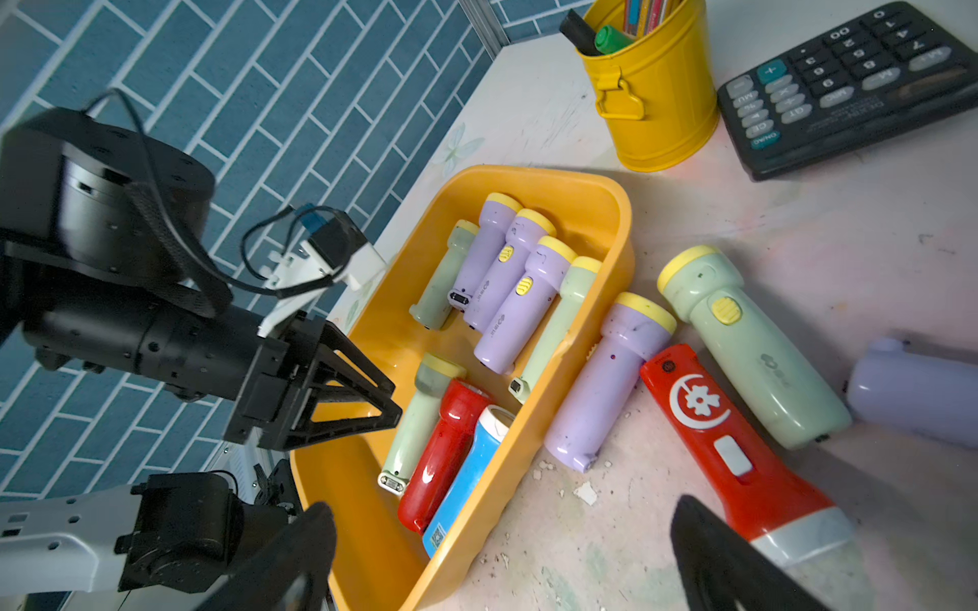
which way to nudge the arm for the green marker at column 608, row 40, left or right From what I can see, right.
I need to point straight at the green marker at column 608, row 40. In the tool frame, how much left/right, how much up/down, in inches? You'd move 3.1 inches right and 5.6 inches up.
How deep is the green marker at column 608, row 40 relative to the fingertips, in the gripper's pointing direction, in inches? About 9.3 inches.
